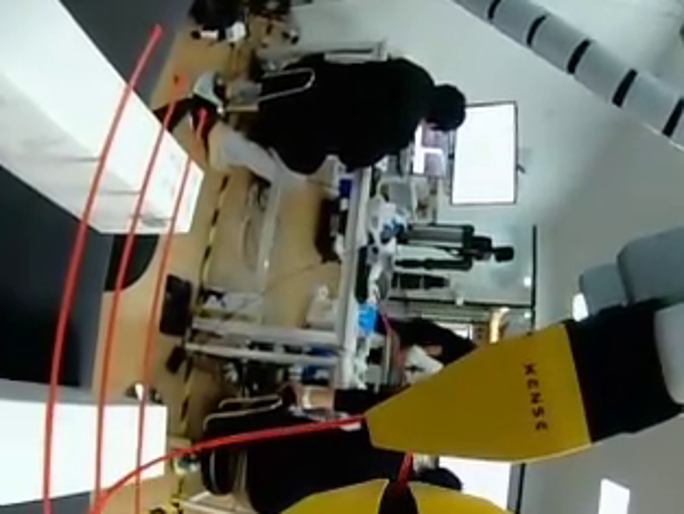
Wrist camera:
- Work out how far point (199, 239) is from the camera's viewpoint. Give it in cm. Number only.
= 207.1
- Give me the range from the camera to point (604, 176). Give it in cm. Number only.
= 393.6
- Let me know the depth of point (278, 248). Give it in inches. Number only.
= 121.5
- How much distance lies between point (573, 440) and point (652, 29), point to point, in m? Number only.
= 3.353
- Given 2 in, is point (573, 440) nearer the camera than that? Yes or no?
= No
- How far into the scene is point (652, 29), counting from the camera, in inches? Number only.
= 89.8
